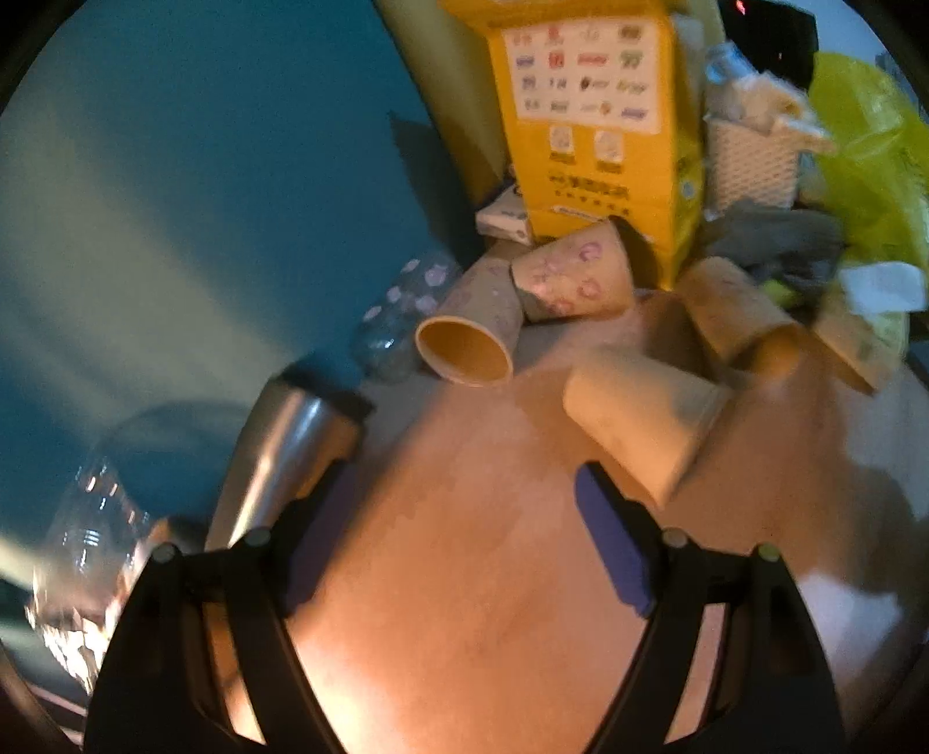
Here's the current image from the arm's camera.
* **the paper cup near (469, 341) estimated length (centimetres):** 8.6
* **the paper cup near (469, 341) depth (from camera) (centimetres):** 27.7
